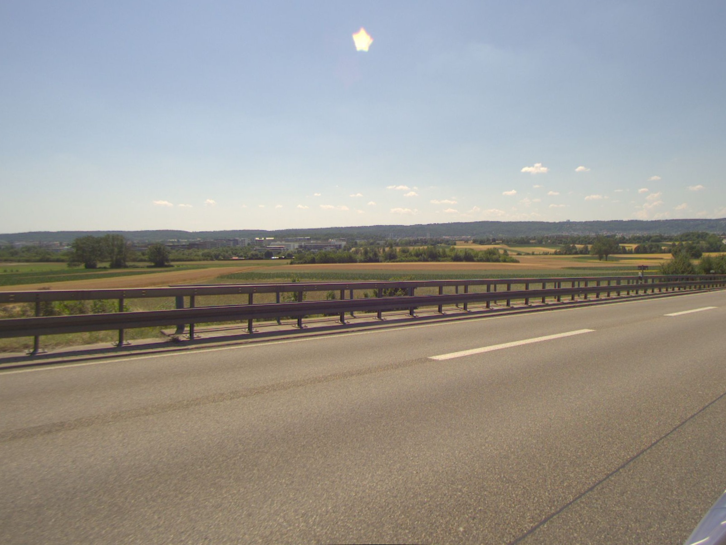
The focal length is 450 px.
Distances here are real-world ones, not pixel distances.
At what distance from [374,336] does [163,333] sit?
4.67m

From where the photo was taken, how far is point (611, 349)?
8.43 m

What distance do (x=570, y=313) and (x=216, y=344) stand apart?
39.5 feet

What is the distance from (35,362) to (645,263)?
28619mm

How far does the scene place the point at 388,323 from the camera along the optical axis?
1235 centimetres

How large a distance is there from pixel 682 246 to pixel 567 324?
134ft

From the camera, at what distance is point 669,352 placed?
805 centimetres

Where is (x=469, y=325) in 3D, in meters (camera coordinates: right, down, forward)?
(2.89, 1.39, 12.09)

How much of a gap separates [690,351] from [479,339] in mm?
3897

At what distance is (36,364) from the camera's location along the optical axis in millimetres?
7395

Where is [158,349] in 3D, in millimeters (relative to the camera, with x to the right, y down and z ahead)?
(-3797, 1381, 8551)

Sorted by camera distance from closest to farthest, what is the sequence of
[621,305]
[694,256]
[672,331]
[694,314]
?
[672,331] < [694,314] < [621,305] < [694,256]

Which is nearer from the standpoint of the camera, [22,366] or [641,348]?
[22,366]

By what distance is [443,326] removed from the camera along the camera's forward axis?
12.2 meters

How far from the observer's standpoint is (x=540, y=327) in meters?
11.7

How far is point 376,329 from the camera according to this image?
37.6ft

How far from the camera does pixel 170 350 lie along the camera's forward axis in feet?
28.6

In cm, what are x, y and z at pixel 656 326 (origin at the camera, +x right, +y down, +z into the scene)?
(787, 139, 1182)

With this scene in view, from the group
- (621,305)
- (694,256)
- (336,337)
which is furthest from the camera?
(694,256)

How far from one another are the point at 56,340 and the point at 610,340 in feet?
36.3

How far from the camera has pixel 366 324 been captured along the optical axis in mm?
12058

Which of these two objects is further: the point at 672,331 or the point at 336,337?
the point at 672,331

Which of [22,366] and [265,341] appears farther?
[265,341]
